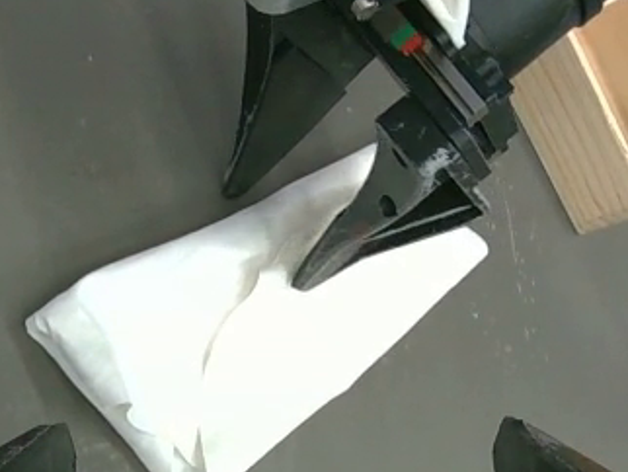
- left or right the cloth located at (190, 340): Left
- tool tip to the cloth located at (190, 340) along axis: 0.109 m
